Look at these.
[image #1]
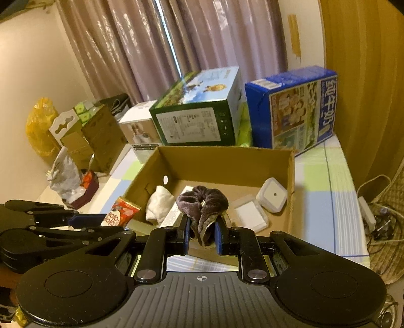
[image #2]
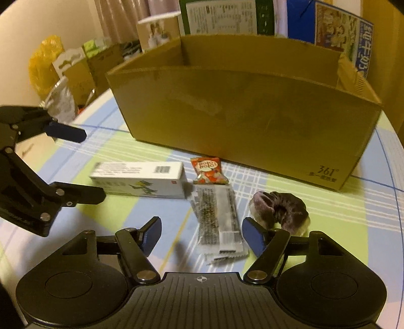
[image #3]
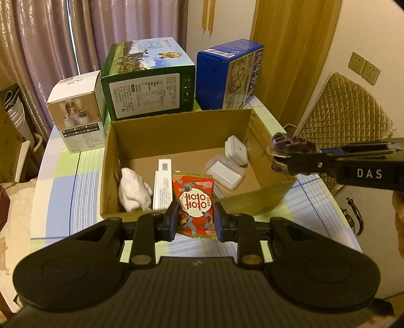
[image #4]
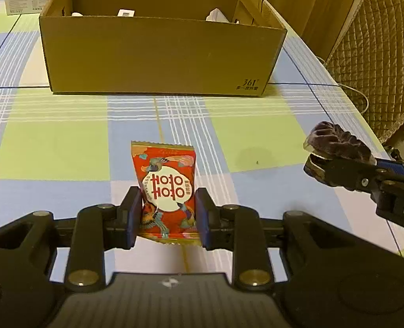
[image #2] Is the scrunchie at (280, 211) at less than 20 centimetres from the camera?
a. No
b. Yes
b.

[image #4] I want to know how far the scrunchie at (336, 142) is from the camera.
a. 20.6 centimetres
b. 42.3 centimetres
a.

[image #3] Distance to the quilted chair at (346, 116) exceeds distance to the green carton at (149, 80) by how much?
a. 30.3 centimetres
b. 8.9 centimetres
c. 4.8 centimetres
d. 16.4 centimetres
a.

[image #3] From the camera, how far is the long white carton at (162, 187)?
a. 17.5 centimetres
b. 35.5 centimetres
b.

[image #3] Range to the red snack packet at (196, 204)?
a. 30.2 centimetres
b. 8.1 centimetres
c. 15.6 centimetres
c.

